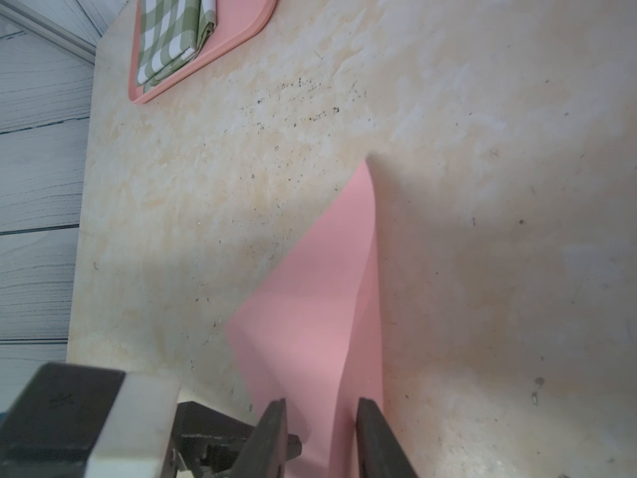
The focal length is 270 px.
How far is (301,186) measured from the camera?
0.211m

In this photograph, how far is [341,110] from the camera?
198mm

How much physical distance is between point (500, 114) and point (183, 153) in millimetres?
318

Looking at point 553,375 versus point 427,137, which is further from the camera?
point 427,137

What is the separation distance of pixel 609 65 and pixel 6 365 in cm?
83.2

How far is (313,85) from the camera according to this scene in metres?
0.218

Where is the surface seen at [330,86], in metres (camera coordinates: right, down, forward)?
(0.009, -0.106, 0.207)

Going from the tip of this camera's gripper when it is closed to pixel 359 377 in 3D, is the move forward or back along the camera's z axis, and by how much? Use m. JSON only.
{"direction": "forward", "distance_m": 0.069}

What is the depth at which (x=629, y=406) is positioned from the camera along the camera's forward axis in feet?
0.325

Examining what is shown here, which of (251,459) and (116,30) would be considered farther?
(116,30)

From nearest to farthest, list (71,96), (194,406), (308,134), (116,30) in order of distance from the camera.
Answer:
(194,406) < (308,134) < (116,30) < (71,96)

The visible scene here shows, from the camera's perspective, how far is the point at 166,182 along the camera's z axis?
0.347 metres

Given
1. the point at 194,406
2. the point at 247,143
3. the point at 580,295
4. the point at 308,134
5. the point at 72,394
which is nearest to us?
the point at 72,394

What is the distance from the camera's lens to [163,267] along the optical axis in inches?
12.91

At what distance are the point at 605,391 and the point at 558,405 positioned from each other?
0.017m

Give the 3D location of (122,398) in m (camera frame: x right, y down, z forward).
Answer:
(-0.065, 0.050, 0.088)

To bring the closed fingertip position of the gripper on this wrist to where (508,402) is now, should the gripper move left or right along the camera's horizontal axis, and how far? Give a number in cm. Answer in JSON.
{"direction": "right", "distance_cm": 8.7}

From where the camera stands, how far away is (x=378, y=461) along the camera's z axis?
0.206 ft

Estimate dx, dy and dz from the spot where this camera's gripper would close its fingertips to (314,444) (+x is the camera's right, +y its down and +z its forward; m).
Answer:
(-0.005, 0.072, 0.079)

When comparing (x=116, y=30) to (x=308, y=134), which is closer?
(x=308, y=134)

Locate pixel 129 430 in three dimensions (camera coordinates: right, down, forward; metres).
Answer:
(-0.058, 0.055, 0.081)

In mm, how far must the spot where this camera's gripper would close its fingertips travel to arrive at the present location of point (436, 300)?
85

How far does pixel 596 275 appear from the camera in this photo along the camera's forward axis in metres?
0.110

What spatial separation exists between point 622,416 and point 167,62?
0.473 metres

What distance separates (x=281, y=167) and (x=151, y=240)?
0.232 metres

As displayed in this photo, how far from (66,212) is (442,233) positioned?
71.7 centimetres

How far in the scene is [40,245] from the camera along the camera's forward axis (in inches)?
20.89
